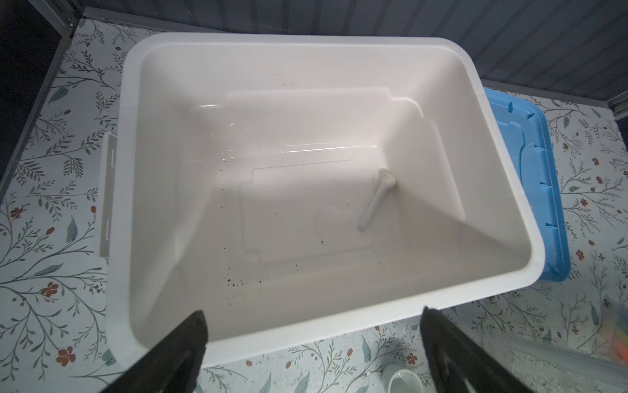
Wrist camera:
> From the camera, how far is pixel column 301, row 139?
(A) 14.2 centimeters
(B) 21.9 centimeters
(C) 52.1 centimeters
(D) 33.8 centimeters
(D)
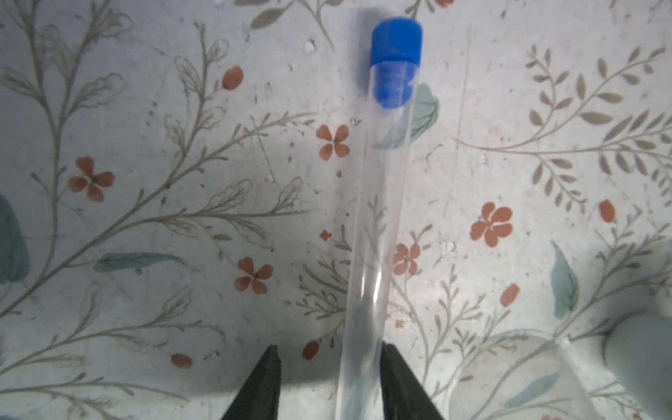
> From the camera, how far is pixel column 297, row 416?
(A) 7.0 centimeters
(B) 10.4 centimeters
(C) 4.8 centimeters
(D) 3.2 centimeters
(B)
